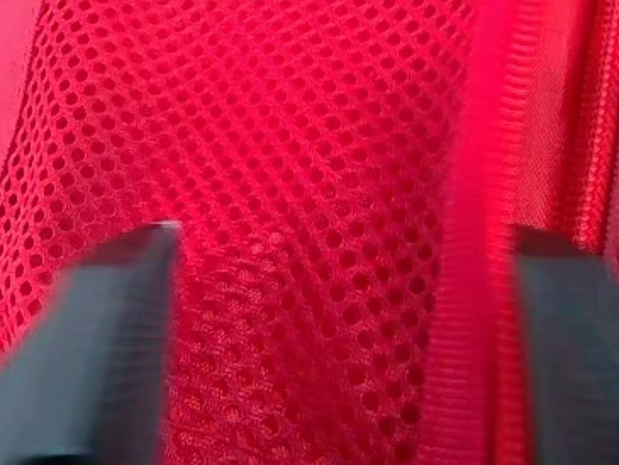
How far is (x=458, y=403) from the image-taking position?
9.0cm

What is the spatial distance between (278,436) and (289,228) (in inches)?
1.30

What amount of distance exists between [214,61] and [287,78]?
0.054 feet

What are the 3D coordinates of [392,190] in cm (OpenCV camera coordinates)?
(1.3, -0.6, 10.6)

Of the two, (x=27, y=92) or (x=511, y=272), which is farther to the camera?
(x=27, y=92)

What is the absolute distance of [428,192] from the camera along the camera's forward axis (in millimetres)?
103

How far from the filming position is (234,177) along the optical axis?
0.387 feet

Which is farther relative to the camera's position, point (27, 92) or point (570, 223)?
point (27, 92)

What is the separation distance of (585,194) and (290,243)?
4.6 cm

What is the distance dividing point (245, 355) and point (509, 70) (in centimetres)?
6.0

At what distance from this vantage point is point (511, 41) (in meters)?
0.100

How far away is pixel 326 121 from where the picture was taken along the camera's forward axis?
4.45 inches

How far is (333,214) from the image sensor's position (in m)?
0.110

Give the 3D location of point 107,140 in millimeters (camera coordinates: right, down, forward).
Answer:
(-40, -18, 130)

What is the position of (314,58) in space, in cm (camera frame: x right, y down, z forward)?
(0.1, -3.1, 11.8)

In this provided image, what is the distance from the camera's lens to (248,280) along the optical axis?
115 mm

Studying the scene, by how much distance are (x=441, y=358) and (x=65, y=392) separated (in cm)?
5.1

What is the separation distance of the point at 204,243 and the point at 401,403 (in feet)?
0.143

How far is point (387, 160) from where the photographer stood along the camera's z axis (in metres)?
0.107

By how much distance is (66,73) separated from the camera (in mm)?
134

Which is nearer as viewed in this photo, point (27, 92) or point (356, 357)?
point (356, 357)
